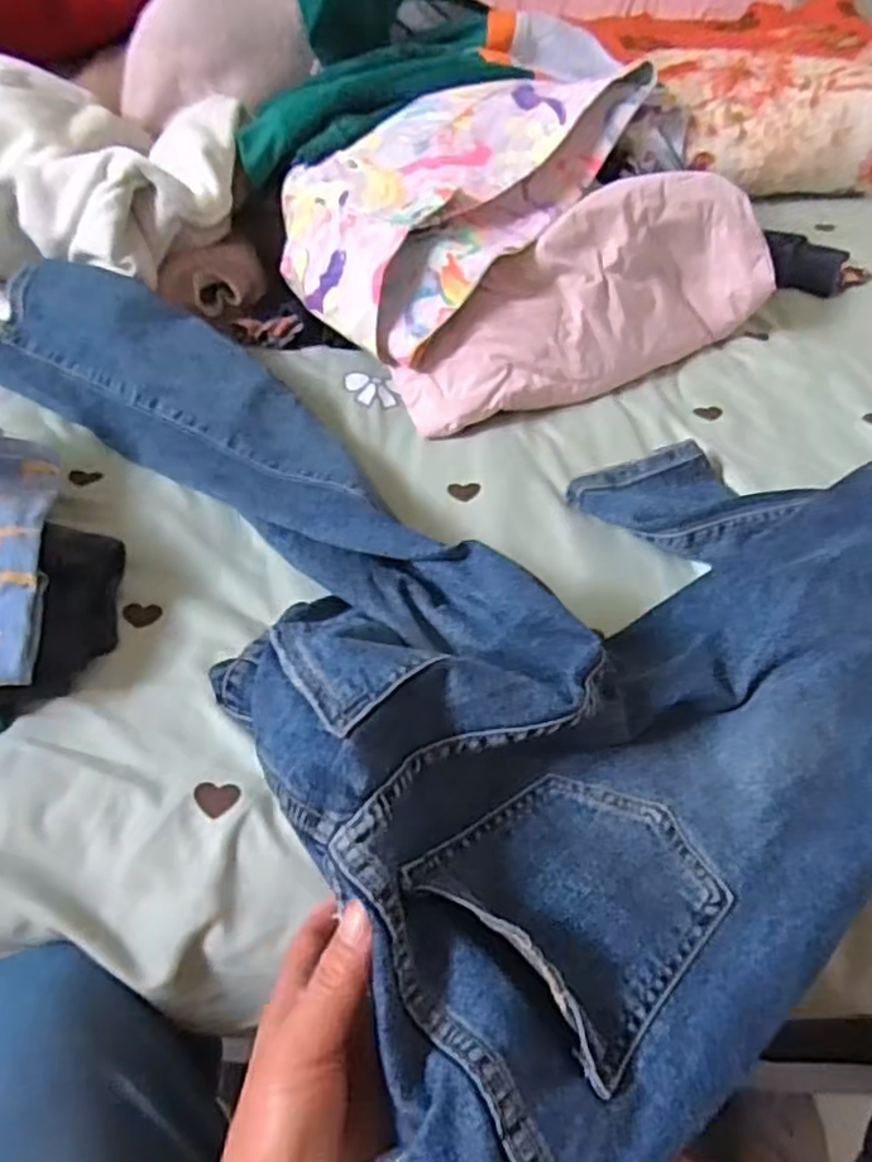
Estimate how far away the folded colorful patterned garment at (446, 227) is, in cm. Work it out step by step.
Edges: (358, 347), (649, 63)
Physical size: about 37.0 cm
Size in pixels = sqrt((649 - 358)^2 + (347 - 63)^2) = 407 px
Focal length: about 790 px
Distance from the camera = focal length * physical size / size in pixels = 790 * 37.0 / 407 = 71.8 cm
